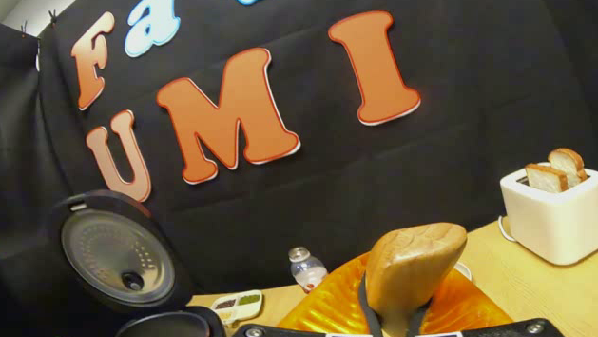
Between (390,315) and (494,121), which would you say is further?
(494,121)

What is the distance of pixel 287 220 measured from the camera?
0.77m

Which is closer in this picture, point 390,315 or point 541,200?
point 390,315

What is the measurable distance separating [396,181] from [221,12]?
2.202ft

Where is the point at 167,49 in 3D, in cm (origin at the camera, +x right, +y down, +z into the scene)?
(-39.9, -34.5, 75.4)

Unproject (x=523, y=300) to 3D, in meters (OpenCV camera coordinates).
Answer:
(0.314, 0.259, 0.339)

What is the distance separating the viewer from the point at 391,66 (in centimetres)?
64.5

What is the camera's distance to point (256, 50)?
0.69 metres

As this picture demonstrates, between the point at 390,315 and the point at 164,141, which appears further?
the point at 164,141

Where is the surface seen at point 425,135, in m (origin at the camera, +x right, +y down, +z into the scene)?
(0.294, -0.083, 0.662)

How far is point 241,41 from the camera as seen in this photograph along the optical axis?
0.70m

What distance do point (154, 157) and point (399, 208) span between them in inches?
26.98

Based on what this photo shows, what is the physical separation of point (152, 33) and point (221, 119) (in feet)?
1.29

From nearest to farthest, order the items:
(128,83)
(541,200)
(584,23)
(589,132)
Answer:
(541,200)
(584,23)
(589,132)
(128,83)

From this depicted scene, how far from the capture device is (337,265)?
2.523 ft

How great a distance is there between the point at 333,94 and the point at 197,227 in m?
0.56

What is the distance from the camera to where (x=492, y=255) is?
507 millimetres

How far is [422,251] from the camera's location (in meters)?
0.09

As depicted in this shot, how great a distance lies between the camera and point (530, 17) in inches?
21.08

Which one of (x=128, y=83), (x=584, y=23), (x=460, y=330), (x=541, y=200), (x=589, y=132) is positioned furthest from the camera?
(x=128, y=83)

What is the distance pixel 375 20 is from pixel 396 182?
45.0cm

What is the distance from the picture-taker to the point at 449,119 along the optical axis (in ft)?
2.11

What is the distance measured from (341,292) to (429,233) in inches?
1.71
